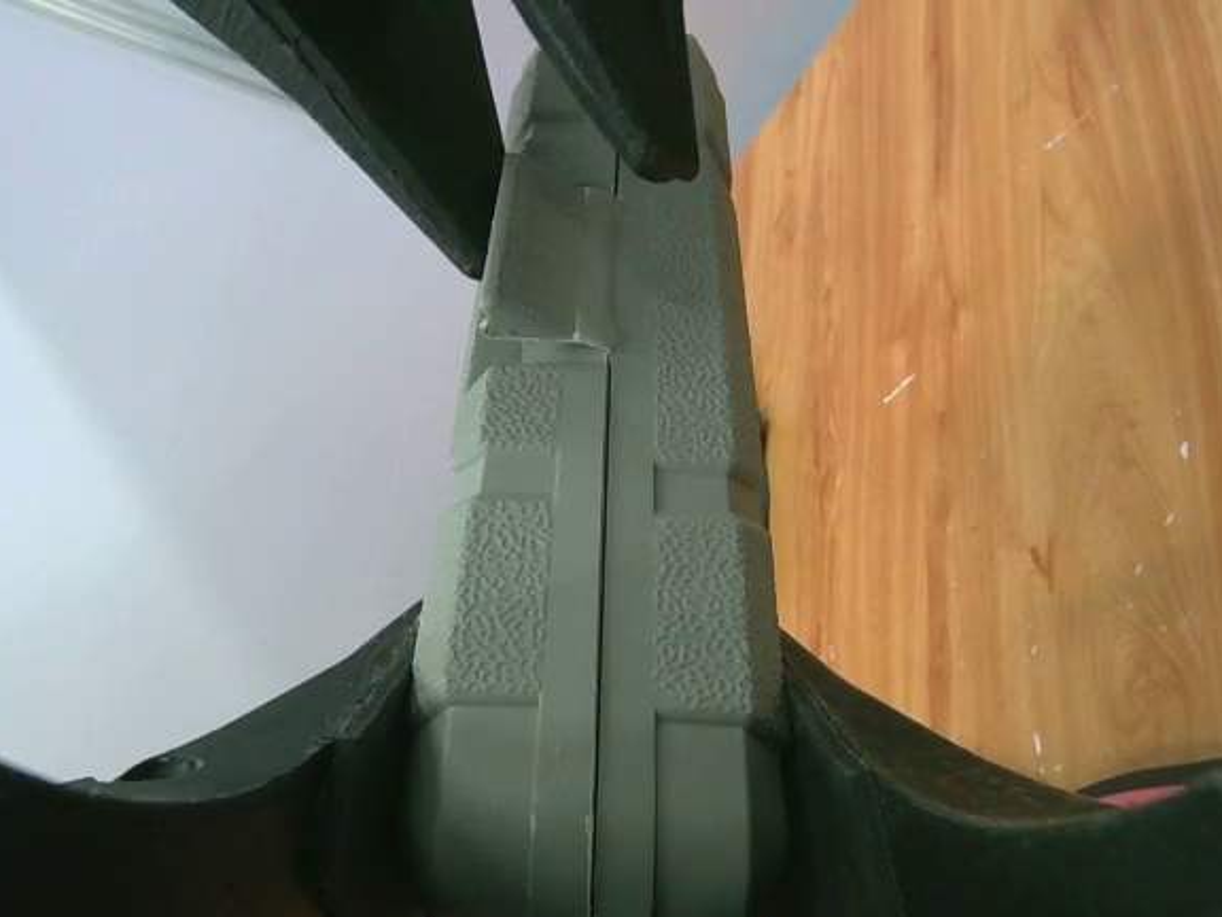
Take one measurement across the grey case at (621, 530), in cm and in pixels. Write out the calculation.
Real size ≈ 4.3 cm
Edge pixels: (442, 530), (764, 530)
Size in pixels = 764 − 442 = 322 px
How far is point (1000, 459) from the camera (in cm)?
38.9
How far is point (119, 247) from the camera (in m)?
0.76
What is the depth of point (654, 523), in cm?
10.8
